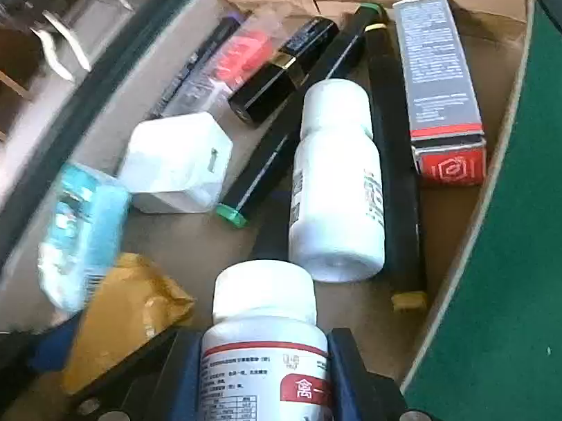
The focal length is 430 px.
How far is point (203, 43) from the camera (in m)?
0.247
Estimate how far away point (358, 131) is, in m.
0.149
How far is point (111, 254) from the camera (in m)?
0.182
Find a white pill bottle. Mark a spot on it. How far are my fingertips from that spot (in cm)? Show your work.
Where the fingertips would meet: at (266, 357), depth ≈ 12.9 cm
White pill bottle: at (266, 404), depth ≈ 9.8 cm
Ahead = object depth - fingertip depth = 9.8 - 12.9 = -3.1 cm
Right of the fingertips ≈ 0.0 cm
Down from the fingertips ≈ 0.3 cm
Straight-line distance = √(ahead² + right² + down²) = √((-3.1)² + 0.0² + 0.3²) = 3.1 cm
